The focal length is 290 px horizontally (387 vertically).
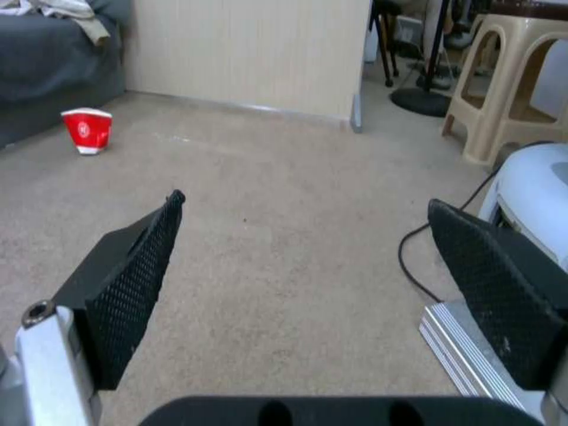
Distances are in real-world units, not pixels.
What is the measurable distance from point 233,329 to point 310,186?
1.613 ft

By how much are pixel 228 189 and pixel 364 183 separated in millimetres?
450

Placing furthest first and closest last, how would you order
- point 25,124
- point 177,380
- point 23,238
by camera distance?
point 25,124
point 23,238
point 177,380

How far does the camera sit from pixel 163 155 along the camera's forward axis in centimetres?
100.2

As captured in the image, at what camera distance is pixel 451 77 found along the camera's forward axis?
219.2 centimetres

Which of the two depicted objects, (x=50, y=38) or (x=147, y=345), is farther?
(x=50, y=38)

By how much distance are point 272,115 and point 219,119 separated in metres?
0.257

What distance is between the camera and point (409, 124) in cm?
148.6

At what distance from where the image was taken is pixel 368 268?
0.660 metres

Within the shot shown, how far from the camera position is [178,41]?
4.473 feet

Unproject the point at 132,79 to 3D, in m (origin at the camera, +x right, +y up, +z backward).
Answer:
(-0.777, 0.536, -1.461)

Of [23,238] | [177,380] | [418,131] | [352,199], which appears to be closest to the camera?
[177,380]

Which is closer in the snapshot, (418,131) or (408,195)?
(408,195)

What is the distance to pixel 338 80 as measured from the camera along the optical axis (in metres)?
1.337

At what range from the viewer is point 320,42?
1287mm

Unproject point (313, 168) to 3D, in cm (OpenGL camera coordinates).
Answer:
(10.3, 13.2, -101.9)

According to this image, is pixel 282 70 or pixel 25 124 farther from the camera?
pixel 282 70

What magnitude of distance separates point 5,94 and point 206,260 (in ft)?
2.697

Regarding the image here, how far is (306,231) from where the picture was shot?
74.8 cm

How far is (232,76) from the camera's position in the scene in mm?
1392

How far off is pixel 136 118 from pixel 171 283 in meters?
0.876

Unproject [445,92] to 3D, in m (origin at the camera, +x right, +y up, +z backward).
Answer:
(1.159, 0.684, -2.039)

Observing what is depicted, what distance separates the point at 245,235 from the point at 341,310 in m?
0.278
